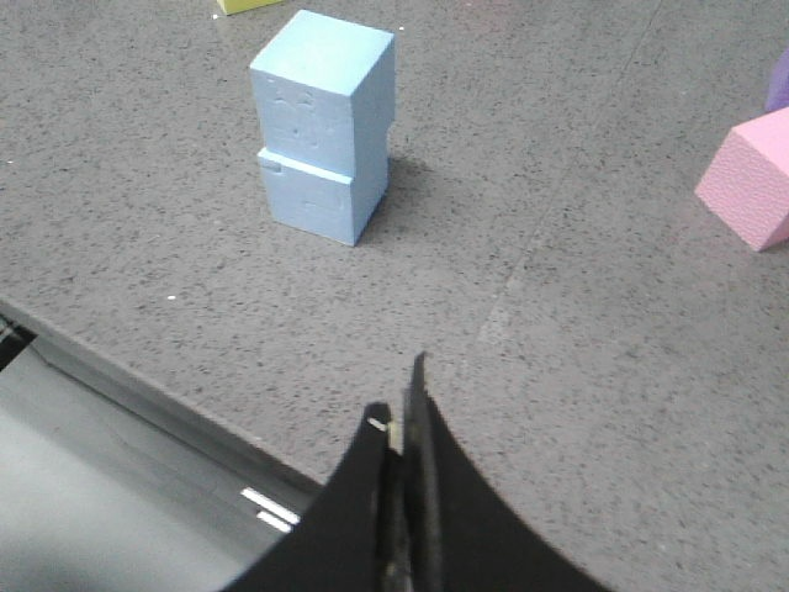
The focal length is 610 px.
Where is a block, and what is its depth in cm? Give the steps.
Pixel: (744, 185)
Edge pixels: (742, 123), (742, 238)
Apparent size = 238 - 123 = 115 px
Real size ≈ 7.4 cm
Depth = focal length * real size / apparent size = 610 * 7.4 / 115 = 39.3 cm
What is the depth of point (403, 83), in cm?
49.7
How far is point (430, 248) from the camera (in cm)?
40.0
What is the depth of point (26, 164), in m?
0.441
